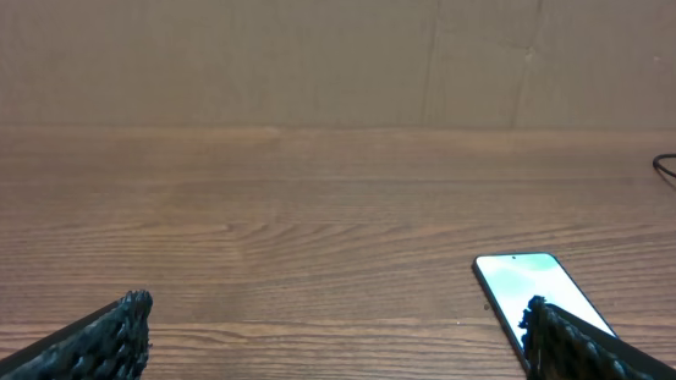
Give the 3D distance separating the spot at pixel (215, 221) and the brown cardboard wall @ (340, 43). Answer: 313 mm
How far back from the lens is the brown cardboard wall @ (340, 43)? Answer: 561 mm
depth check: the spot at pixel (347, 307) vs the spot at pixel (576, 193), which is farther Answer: The spot at pixel (576, 193)
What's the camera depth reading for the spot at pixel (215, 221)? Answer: 408 mm
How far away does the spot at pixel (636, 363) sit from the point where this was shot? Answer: 67 mm
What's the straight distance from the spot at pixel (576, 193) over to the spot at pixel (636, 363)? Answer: 458 mm
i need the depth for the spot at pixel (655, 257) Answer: 369 mm
